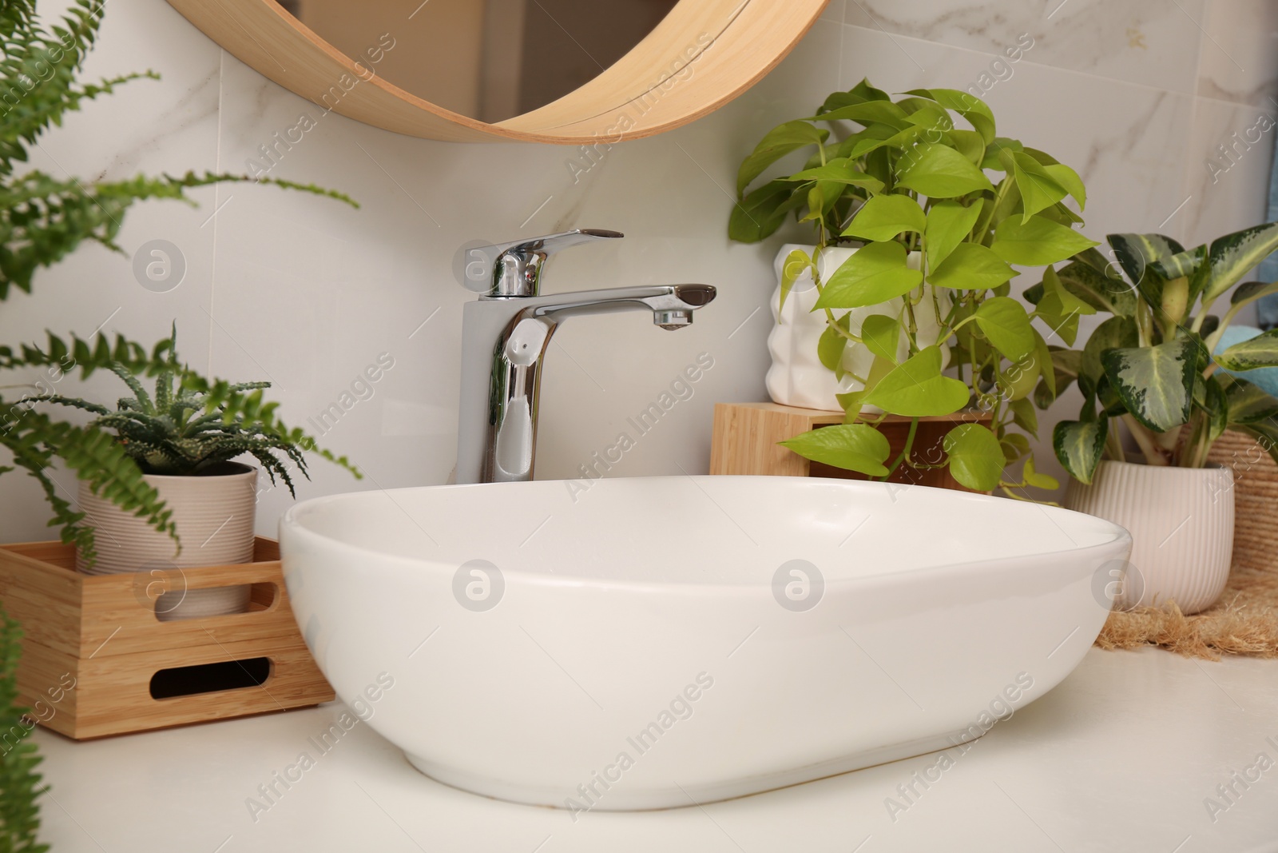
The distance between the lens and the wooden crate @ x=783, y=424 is 122 cm.
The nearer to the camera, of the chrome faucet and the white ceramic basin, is the white ceramic basin.
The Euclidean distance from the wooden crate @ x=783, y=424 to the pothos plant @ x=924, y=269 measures 16 cm.
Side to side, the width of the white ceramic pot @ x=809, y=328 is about 15 cm.
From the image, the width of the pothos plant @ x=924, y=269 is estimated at 32 cm.
